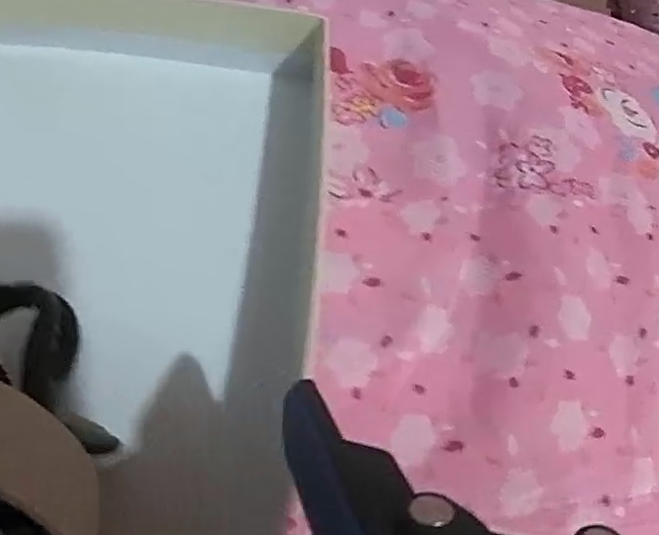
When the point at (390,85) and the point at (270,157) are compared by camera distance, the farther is the point at (390,85).
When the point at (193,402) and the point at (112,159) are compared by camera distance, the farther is the point at (112,159).
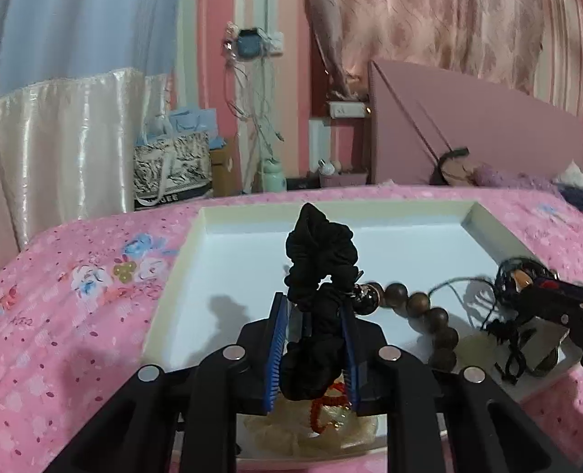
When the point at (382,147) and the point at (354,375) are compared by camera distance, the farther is the point at (382,147).
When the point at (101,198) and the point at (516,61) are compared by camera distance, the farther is the point at (516,61).
